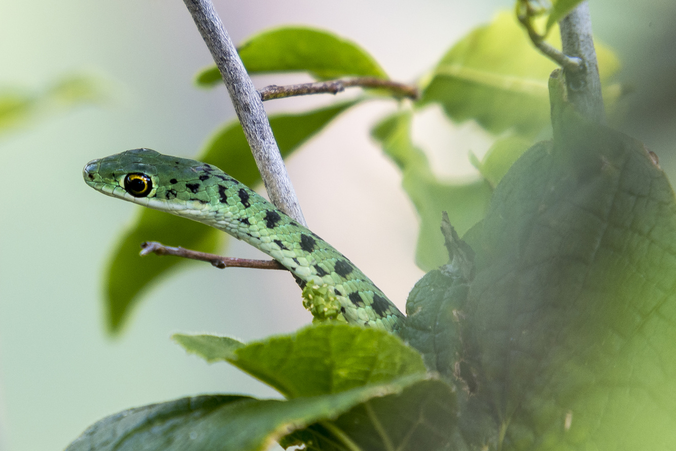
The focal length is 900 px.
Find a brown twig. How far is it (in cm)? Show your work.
Pixel: (339, 86)
Endpoints: (257, 90), (415, 86)
Size in pixels = √((415 − 257)² + (90 − 86)²) = 158 px
Physical size ≈ 3.6 cm
Depth = focal length × physical size ÷ size in pixels = 900 × 3.6 ÷ 158 = 20.5 cm
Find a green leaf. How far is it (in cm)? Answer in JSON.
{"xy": [183, 448], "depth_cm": 14.0}
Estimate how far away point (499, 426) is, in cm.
15.3
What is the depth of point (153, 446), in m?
0.144
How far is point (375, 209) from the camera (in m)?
0.288
